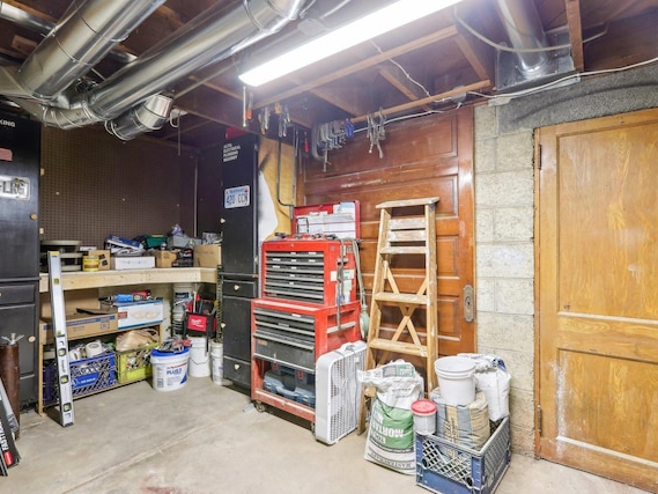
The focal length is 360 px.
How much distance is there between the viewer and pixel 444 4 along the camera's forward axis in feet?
4.57

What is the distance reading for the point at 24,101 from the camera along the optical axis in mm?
2571

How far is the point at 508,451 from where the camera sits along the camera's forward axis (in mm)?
2187

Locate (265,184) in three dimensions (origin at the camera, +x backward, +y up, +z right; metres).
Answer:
(-3.27, 0.56, -0.56)

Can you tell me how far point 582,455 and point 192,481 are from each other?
227 cm

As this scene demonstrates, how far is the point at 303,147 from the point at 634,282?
2731mm

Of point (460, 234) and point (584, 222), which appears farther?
point (460, 234)

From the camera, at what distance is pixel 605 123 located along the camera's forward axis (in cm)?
201

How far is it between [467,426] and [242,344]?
2.02m

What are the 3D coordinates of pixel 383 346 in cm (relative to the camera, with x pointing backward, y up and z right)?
(-263, -72, 40)

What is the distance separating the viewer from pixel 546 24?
202 centimetres

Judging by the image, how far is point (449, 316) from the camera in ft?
8.48

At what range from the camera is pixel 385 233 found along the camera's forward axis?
2.78m

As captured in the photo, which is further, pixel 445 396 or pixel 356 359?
pixel 356 359

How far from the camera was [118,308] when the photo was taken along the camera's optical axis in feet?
11.7

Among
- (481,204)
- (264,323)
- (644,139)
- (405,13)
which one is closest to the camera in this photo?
(405,13)

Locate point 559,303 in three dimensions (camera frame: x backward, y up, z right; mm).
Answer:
(-2168, -347, 1411)

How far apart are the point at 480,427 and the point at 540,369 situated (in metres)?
0.60

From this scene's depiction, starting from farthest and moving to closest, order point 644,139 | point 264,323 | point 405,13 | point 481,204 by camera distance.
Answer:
point 264,323 > point 481,204 > point 644,139 > point 405,13

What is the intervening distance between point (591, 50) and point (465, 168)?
3.09 feet

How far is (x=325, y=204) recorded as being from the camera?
3255 mm

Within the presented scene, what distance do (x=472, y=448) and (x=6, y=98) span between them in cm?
385

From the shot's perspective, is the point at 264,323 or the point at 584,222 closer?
the point at 584,222
